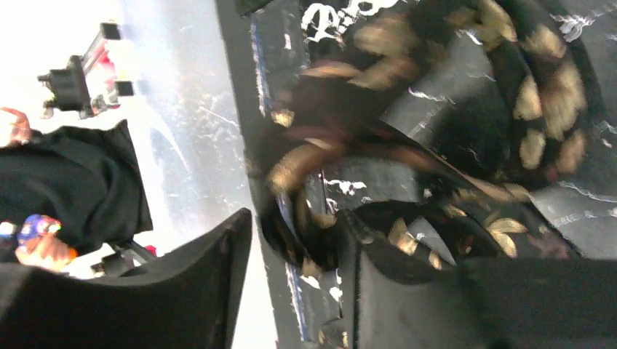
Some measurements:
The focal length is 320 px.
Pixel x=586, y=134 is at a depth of 14.8 cm.
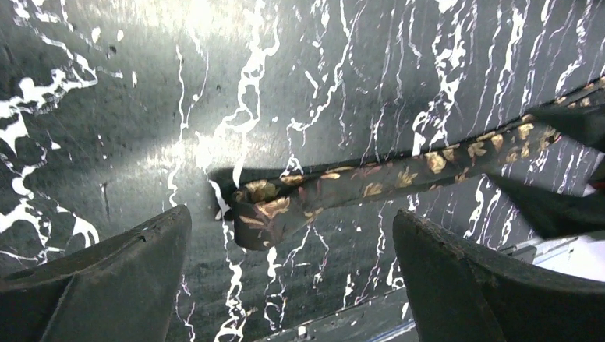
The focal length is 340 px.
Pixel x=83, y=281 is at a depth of 7.3 cm.
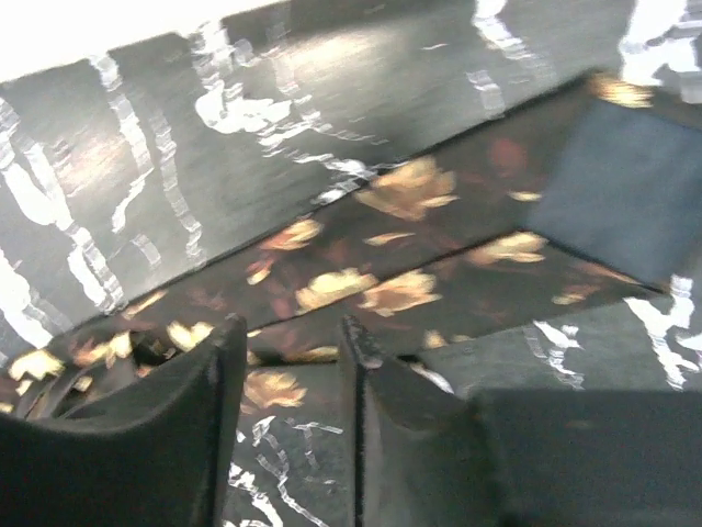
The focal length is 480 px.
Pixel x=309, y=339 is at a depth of 20.7 cm.
